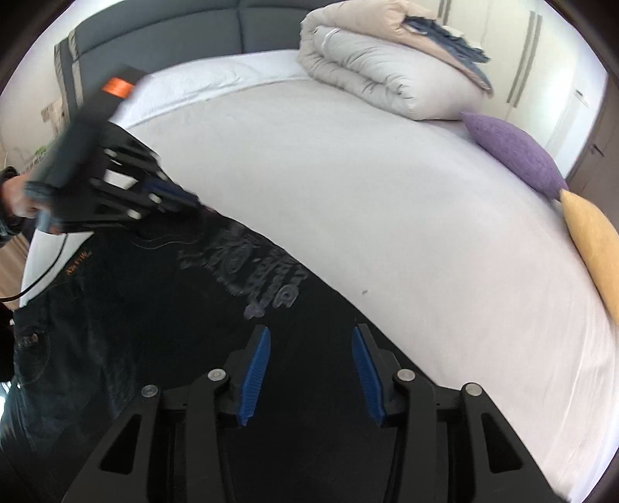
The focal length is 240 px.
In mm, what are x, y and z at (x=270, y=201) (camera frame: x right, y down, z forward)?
(-53, -88, 304)

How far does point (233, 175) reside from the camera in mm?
335

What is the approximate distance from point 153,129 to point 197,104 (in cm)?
19.7

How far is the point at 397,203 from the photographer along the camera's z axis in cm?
32.2

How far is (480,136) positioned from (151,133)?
996 mm

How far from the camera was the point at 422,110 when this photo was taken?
0.522 metres

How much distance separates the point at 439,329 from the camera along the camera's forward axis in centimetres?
21.9

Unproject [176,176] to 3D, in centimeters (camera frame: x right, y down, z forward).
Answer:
(-22.5, -15.3, 33.4)

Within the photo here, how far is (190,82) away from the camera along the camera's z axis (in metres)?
0.633

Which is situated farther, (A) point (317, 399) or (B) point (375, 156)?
(B) point (375, 156)

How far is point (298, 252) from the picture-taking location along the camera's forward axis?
0.855 feet

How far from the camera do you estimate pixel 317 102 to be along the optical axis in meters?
0.564

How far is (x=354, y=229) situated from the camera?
285mm

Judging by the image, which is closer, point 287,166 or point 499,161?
point 287,166

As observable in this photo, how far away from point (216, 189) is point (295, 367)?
0.265 metres

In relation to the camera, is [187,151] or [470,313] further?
[187,151]

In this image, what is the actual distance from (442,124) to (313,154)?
56.0 centimetres

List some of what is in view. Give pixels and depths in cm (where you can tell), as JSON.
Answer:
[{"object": "rolled beige duvet", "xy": [387, 73], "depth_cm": 50.5}, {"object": "pants", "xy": [174, 309]}, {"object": "yellow cushion", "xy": [592, 240]}, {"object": "purple cushion", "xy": [514, 151]}, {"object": "grey headboard", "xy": [174, 35]}]
